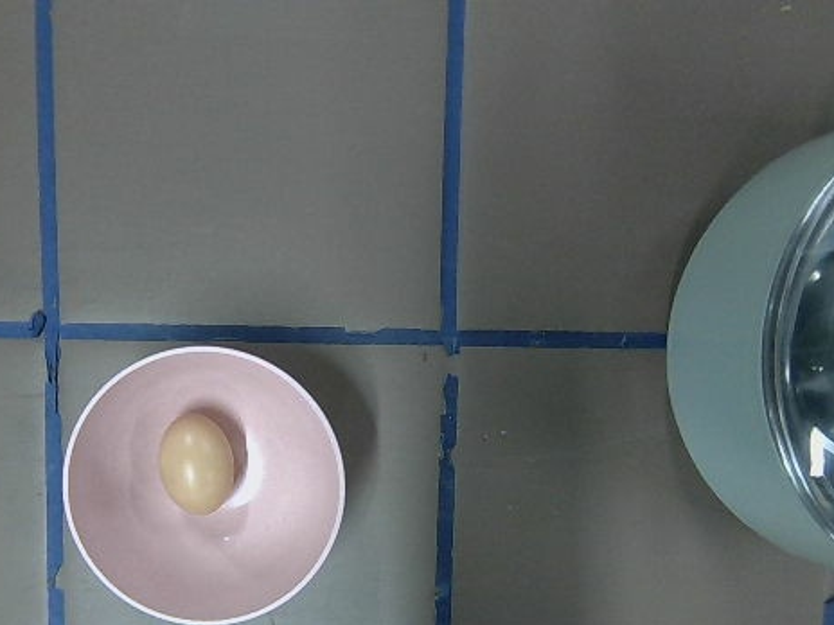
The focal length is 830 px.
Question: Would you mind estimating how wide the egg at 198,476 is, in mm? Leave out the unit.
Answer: 42

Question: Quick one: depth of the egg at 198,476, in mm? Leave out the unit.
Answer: 470

